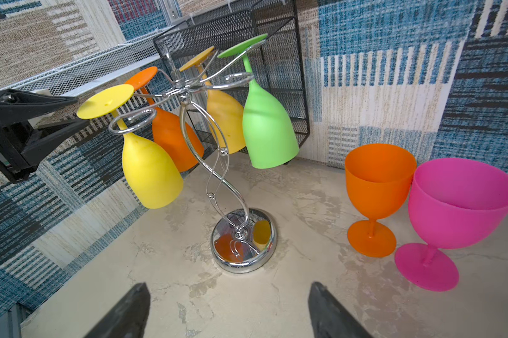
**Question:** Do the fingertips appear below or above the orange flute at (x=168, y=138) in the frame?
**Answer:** below

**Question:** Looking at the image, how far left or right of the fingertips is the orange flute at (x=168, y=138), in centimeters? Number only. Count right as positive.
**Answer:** -10.9

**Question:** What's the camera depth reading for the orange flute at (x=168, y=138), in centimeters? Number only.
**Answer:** 38.3

